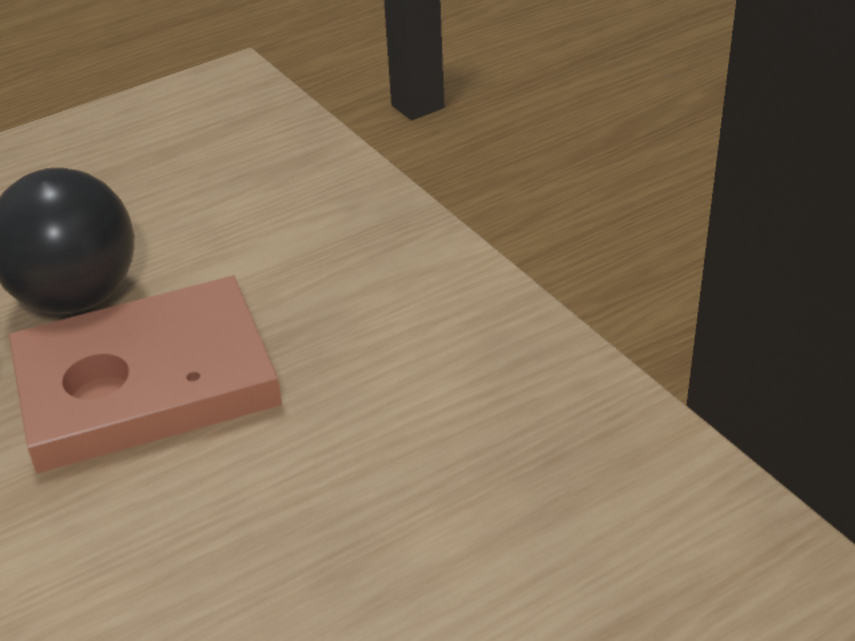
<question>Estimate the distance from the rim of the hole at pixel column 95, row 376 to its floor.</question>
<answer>0.5 inches.</answer>
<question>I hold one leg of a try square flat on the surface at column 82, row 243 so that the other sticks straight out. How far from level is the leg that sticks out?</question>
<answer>27°.</answer>
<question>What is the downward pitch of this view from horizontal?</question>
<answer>40°.</answer>
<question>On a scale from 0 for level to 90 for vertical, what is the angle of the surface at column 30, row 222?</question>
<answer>38°.</answer>
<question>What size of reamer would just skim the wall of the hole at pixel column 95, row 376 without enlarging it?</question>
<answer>0.9 inches.</answer>
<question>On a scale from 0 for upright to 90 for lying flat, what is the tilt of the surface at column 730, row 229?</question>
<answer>0°.</answer>
